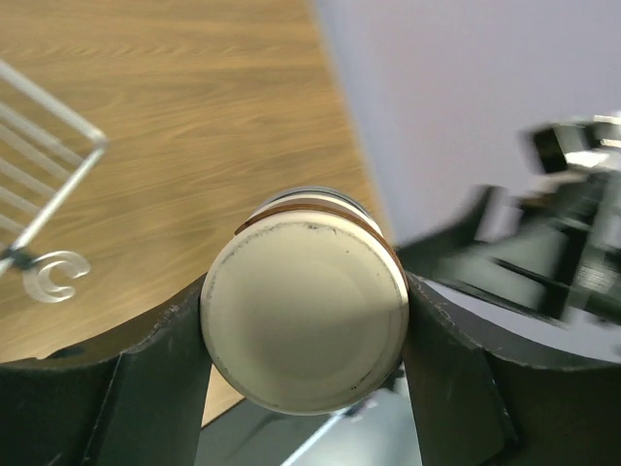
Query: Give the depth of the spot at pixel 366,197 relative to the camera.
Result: 82.1 centimeters from the camera.
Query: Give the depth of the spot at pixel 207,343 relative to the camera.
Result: 12.1 centimeters from the camera.
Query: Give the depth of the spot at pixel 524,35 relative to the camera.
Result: 60.8 centimeters from the camera.
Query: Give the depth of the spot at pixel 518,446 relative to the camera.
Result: 6.6 centimeters from the camera.
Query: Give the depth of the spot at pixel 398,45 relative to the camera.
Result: 75.8 centimeters from the camera.
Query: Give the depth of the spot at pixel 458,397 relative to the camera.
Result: 8.8 centimeters from the camera.
